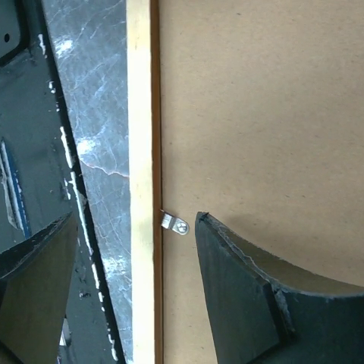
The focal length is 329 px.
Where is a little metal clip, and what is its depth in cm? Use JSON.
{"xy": [174, 223], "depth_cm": 19.0}
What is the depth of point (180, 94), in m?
0.18
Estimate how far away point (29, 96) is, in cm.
24.5
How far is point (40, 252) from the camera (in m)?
0.10
